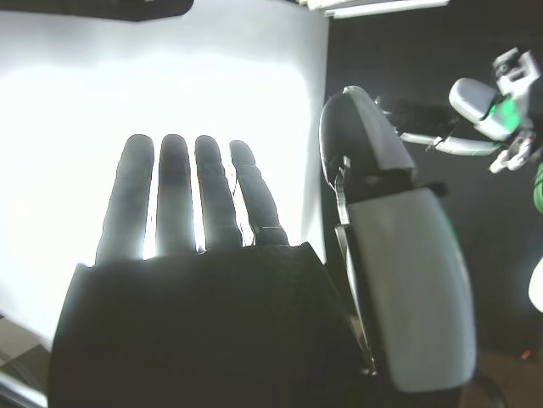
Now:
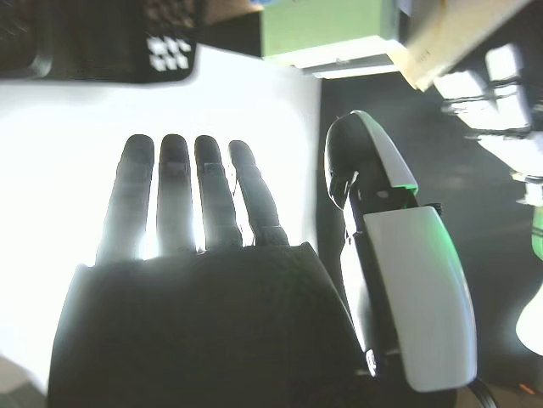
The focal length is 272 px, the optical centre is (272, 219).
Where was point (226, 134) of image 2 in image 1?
[228, 85]
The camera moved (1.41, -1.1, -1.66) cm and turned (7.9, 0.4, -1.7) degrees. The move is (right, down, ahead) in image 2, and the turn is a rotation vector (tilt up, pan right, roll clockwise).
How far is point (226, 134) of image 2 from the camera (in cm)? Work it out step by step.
Match in image 1: (228, 85)
Lens distortion: small
Without the rotation = (228, 85) rotated by (-7.9, -0.4, 1.7) degrees = (232, 128)
Shift in x = 232 − 226 = 6 px, too small to triangulate
Estimated depth ≈ 59.6 cm
